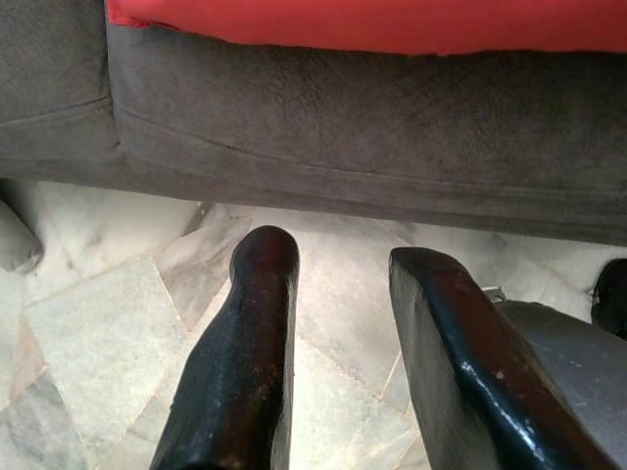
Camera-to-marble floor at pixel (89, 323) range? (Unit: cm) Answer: 71.6 centimetres
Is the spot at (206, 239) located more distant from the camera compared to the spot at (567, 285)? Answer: yep
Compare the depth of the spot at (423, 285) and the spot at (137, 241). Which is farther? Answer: the spot at (137, 241)
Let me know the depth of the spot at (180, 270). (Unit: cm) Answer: 68.6 centimetres
